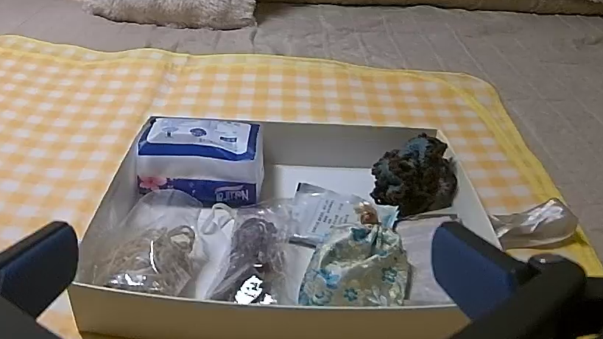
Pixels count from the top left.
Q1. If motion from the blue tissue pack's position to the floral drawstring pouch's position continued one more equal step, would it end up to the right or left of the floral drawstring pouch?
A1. right

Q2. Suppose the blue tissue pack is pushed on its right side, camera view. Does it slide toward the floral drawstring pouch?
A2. no

